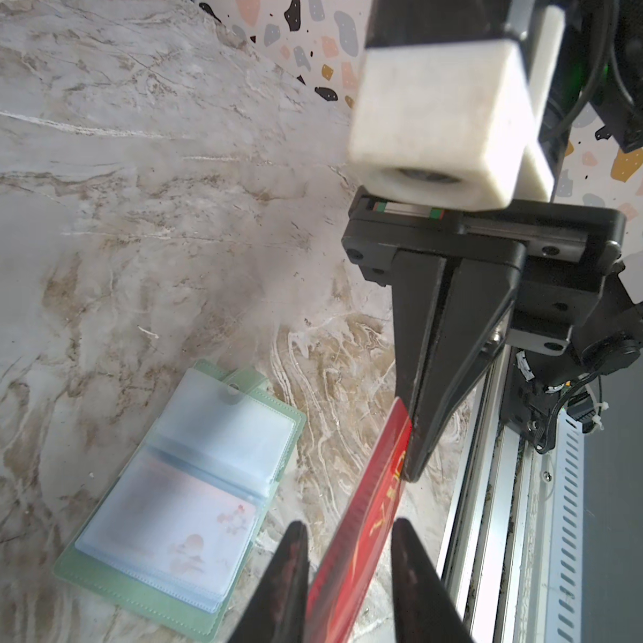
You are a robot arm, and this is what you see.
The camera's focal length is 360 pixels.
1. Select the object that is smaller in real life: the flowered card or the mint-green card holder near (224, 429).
flowered card
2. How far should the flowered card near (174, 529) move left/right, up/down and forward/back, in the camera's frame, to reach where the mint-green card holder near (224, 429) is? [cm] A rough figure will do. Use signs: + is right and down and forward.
2, -5, 4
